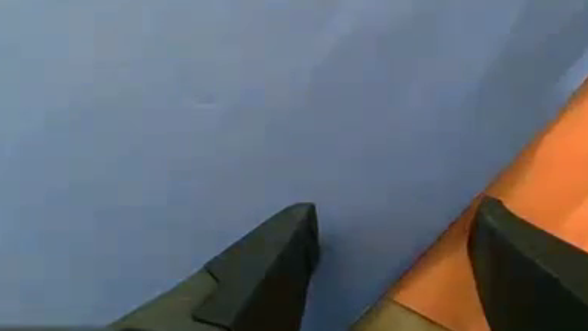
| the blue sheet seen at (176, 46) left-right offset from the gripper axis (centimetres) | 5.2 left |
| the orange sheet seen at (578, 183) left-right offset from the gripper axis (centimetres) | 4.2 right |
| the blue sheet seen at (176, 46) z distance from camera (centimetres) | 12.6 |
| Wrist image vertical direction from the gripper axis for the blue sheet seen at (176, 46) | up |
